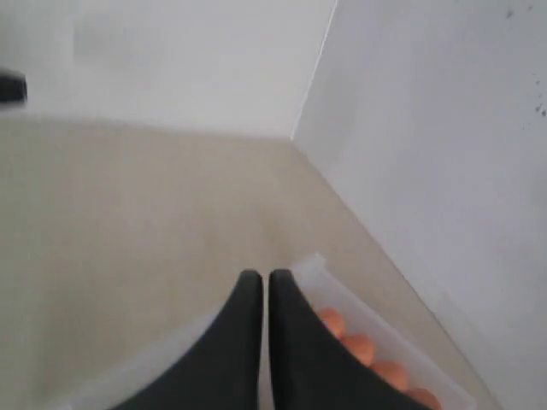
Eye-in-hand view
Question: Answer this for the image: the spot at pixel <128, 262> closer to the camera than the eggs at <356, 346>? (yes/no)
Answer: No

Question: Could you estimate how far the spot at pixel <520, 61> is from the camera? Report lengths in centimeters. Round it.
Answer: 51cm

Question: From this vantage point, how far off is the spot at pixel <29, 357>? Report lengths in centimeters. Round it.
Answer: 40cm

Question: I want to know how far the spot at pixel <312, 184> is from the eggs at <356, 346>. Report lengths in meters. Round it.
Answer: 0.47m

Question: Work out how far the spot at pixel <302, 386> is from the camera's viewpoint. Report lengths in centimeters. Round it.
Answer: 7cm

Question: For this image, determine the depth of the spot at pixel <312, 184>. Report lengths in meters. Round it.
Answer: 0.90m

